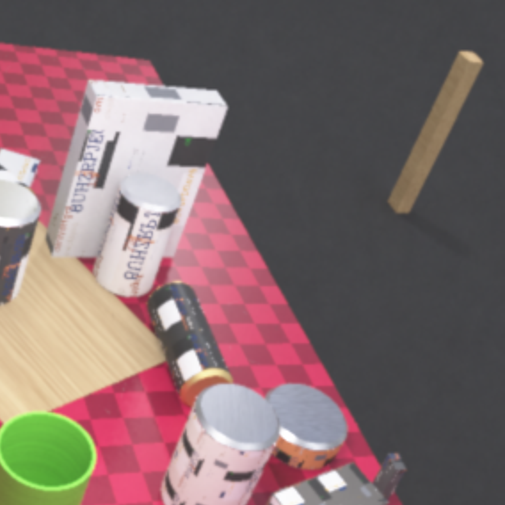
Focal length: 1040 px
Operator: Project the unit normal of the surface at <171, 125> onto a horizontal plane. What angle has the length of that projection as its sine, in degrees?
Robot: 90 degrees.
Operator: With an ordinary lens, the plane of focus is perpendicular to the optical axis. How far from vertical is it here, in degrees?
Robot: 33 degrees.
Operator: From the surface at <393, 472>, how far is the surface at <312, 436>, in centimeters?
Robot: 8.1 centimetres.
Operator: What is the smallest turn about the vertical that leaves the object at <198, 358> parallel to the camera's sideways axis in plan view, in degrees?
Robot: 70 degrees.
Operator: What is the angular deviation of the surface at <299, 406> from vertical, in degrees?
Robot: 90 degrees.
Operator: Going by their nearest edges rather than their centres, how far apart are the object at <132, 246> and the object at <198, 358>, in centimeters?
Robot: 2.6 centimetres.
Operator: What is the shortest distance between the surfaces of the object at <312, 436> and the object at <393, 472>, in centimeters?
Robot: 4.2 centimetres.
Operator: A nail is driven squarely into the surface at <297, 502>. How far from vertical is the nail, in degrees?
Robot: 0 degrees.
